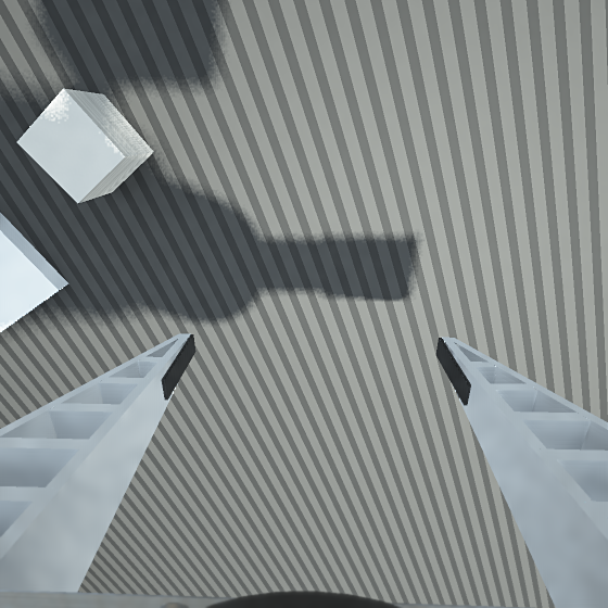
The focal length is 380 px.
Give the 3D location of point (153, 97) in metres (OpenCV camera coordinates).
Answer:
(-0.057, -0.079, 0.145)

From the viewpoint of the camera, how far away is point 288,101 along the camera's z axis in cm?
14.4

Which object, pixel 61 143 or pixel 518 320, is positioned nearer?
pixel 61 143

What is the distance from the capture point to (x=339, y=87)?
142mm

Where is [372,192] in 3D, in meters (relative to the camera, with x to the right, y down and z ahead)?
(0.028, -0.046, 0.158)

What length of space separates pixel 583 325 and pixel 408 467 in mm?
119

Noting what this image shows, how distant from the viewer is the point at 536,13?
0.430ft

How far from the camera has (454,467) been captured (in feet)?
0.728

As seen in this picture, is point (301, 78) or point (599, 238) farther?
point (599, 238)

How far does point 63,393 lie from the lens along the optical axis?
0.207 m

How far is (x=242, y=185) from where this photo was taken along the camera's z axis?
15.8 centimetres

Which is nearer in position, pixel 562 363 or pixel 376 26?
pixel 376 26

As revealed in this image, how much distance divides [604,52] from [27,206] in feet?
0.761

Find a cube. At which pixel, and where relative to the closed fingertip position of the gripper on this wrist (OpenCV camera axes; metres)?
(85, 144), offset (-0.078, -0.069, -0.014)

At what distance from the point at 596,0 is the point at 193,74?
0.141 m

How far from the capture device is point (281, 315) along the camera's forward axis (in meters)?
0.183

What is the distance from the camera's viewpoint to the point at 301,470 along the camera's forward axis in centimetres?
22.7

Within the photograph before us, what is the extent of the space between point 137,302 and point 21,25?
0.111 meters
